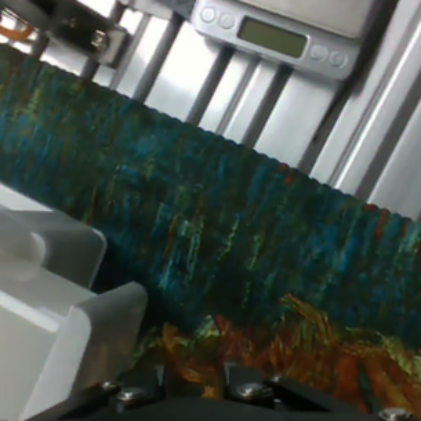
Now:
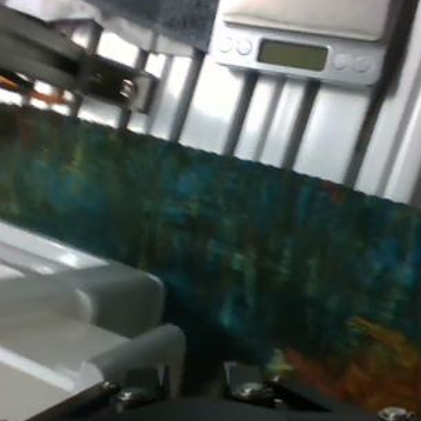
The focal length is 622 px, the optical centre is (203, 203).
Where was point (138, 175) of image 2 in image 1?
[96, 129]
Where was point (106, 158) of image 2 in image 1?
[66, 106]
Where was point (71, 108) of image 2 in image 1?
[34, 48]
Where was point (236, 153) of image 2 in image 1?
[201, 124]
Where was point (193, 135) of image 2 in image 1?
[158, 99]
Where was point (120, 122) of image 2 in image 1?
[86, 72]
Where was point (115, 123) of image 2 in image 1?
[80, 72]
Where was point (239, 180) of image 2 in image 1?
[199, 150]
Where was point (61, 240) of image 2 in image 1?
[4, 182]
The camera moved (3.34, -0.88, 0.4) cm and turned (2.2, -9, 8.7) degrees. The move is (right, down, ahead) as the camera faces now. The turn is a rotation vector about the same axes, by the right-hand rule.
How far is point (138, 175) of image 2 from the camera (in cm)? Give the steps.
Same point in image 1: (96, 129)
Lens distortion: small
Without the rotation = (96, 129) rotated by (-2.2, 9, -8.7) degrees = (187, 163)
Disparity in x = 187 - 138 = 49 px
Pixels from centre = 187 - 203 = -16 px
Depth = (focal length * move right - pixels from centre * move ahead) / disparity = (622 * 3.34 - (-16) * 0.4) / 49 = (2077.48 - (-6.4)) / 49 = 2083.88 / 49 = 42.5 cm
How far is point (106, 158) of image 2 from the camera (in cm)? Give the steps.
Same point in image 1: (66, 106)
Lens distortion: small
Without the rotation = (66, 106) rotated by (-2.2, 9, -8.7) degrees = (155, 146)
Disparity in x = 155 - 106 = 49 px
Pixels from centre = 155 - 203 = -48 px
Depth = (focal length * move right - pixels from centre * move ahead) / disparity = (622 * 3.34 - (-48) * 0.4) / 49 = (2077.48 - (-19.2)) / 49 = 2096.68 / 49 = 42.8 cm
